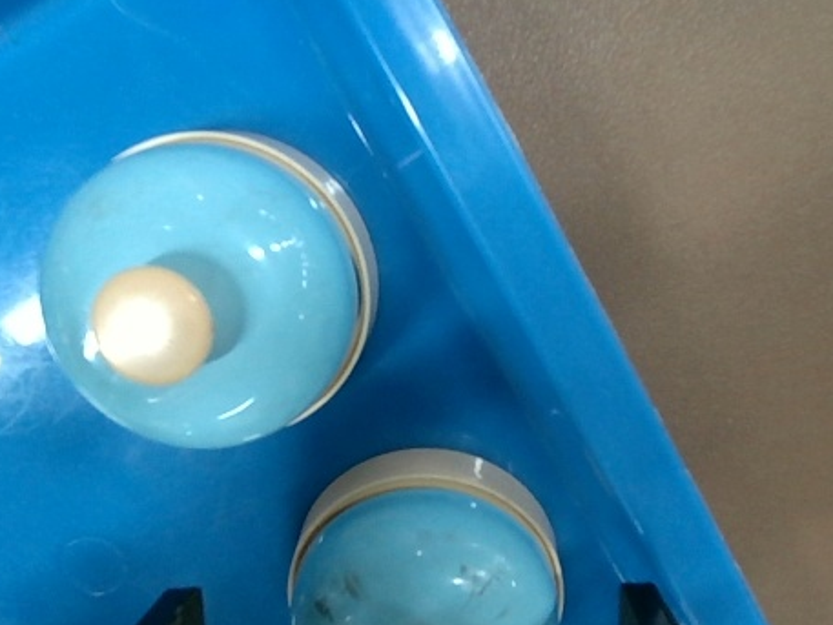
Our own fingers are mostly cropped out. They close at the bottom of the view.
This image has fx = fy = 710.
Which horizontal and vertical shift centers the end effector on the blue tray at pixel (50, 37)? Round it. left 7 centimeters / up 12 centimeters
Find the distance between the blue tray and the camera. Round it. 14 centimeters
